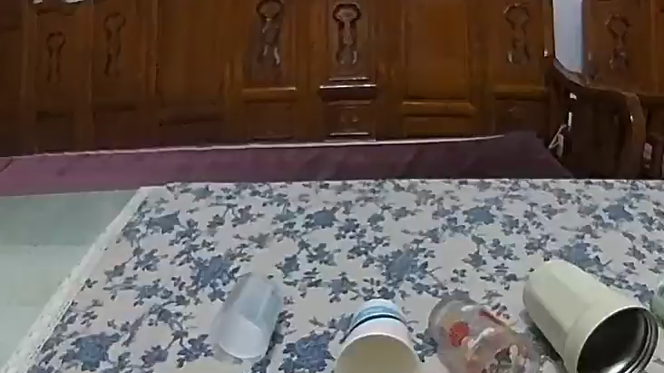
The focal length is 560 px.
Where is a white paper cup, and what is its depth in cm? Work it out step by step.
Position in the image: (376, 367)
Edges: (340, 351), (414, 351)
Apparent size = 414 - 340 = 74 px
True size ≈ 6.1 cm
Depth = focal length * true size / apparent size = 560 * 6.1 / 74 = 46.2 cm
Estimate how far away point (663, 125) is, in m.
1.111
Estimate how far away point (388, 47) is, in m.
1.514
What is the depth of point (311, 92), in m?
1.528
